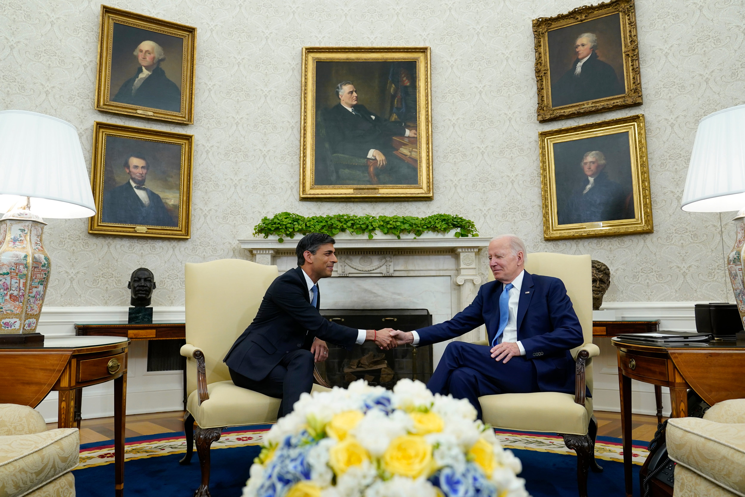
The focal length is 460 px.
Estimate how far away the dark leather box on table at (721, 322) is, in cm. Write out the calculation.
Edges: (695, 320), (741, 320)
True span across the view ≈ 26.3 cm
Span in the image = 741 − 695 = 46 px
Depth = focal length × true span / span in the image = 460 × 26.3 / 46 = 263.0 cm
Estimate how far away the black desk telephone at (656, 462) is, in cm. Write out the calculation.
Edges: (665, 443), (665, 483)
True span across the view ≈ 19.1 cm
Span in the image = 483 − 443 = 40 px
Depth = focal length × true span / span in the image = 460 × 19.1 / 40 = 219.7 cm
